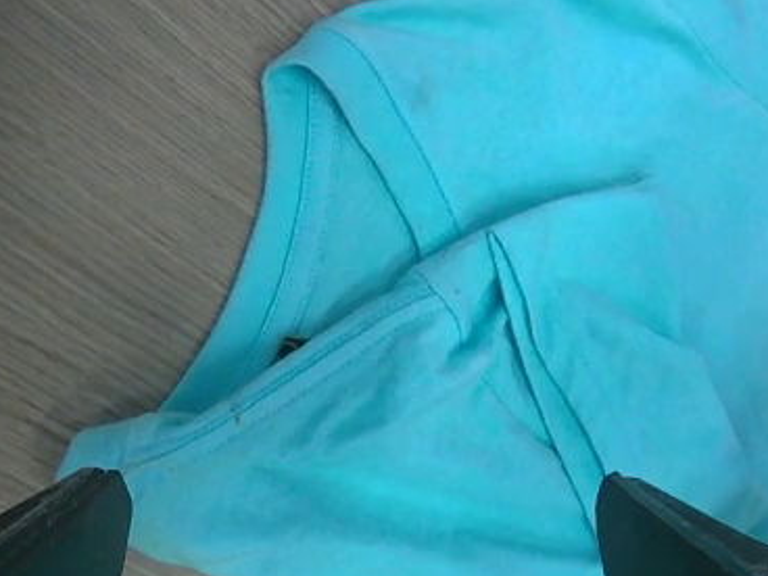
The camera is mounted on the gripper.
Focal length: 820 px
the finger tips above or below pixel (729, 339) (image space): below
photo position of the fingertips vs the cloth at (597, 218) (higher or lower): lower
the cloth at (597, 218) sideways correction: right by 8.1 cm
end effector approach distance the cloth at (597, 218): 14.7 cm
